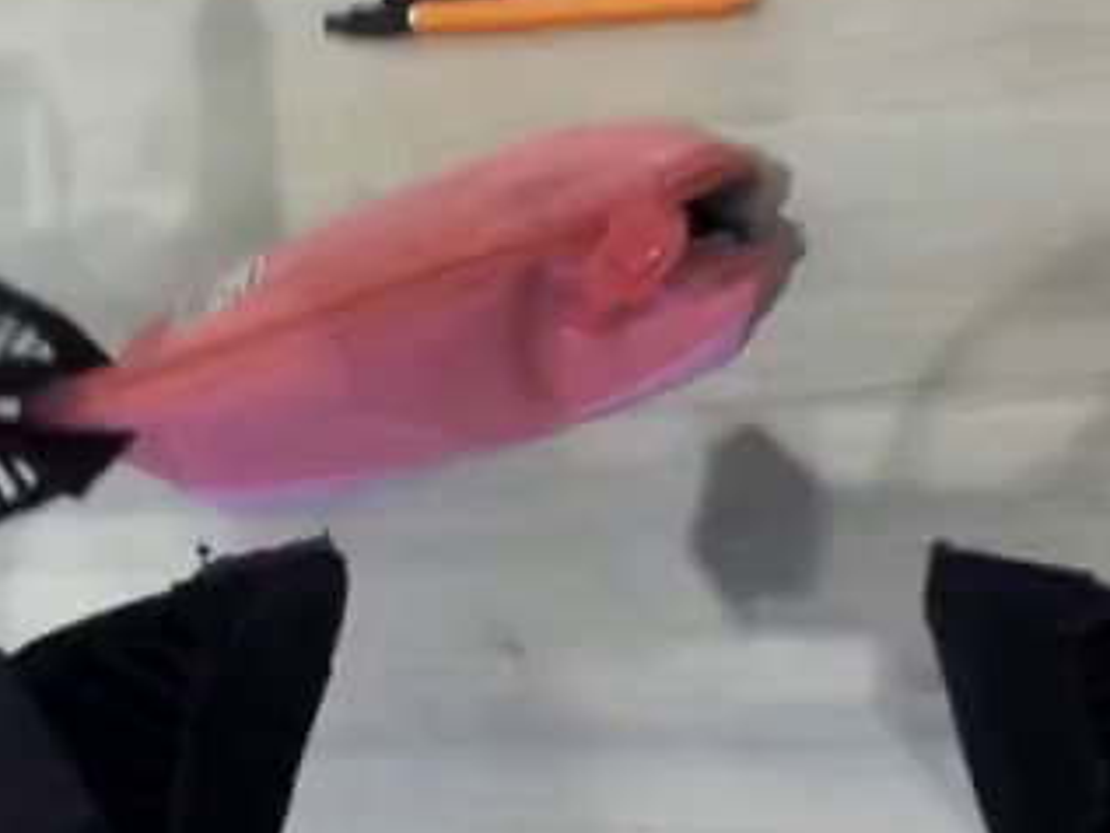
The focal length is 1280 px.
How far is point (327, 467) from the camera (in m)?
0.387
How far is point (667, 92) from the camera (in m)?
0.410
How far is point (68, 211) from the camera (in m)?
0.475
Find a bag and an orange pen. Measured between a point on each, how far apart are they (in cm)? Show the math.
Bag: at (533, 288), depth ≈ 33.7 cm
Orange pen: at (463, 5), depth ≈ 41.7 cm
Offset in the image plane ≈ 10.8 cm
Depth offset = 41.7 - 33.7 = 8.0 cm
Distance = √(offset in the image plane² + depth offset²) = √(10.8² + 8.0²) = 13.4 cm
